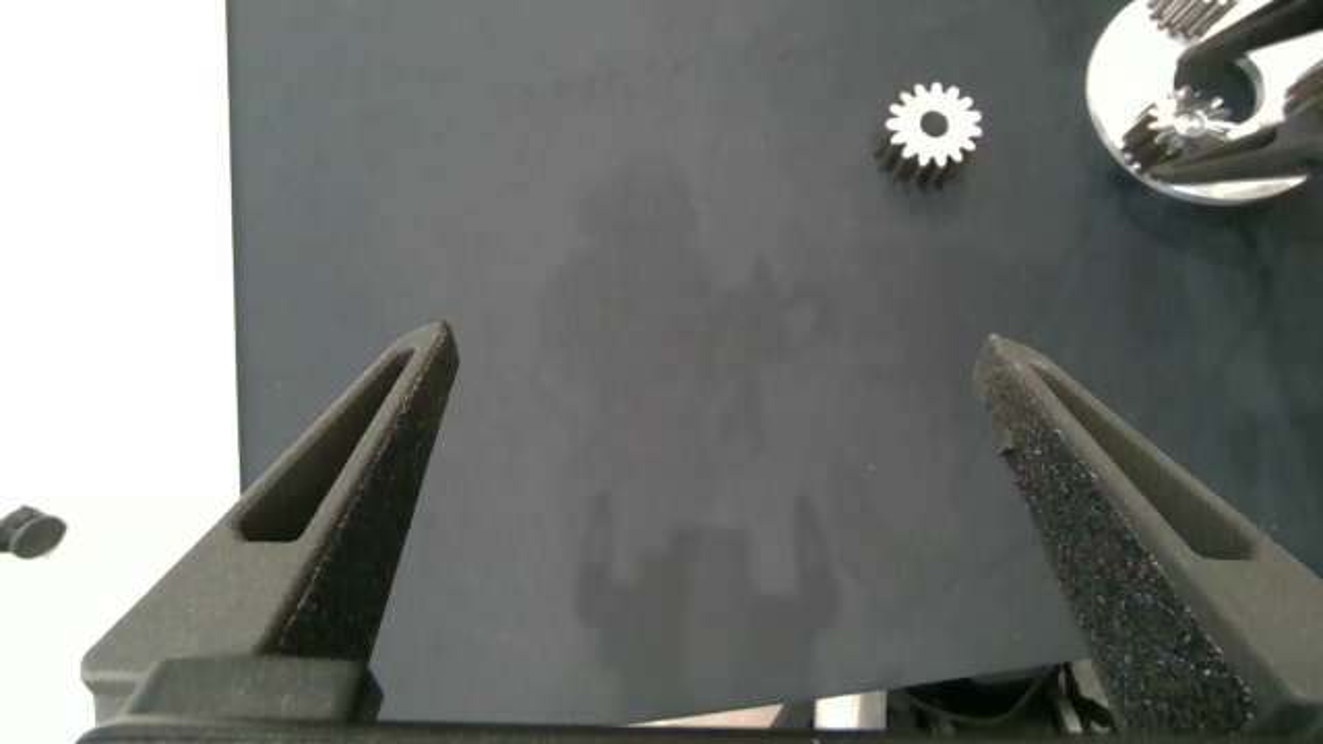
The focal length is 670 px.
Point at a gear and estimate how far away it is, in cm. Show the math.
Location: (931, 133)
Edges: (893, 175), (960, 94)
Span in the image = sqrt((960 - 893)^2 + (175 - 94)^2) = 105 px
Real span ≈ 5.5 cm
Distance from the camera = focal length * real span / span in the image = 670 * 5.5 / 105 = 35.1 cm
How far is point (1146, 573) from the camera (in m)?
0.078
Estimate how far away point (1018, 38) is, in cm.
40.4
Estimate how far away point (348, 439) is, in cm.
9.3
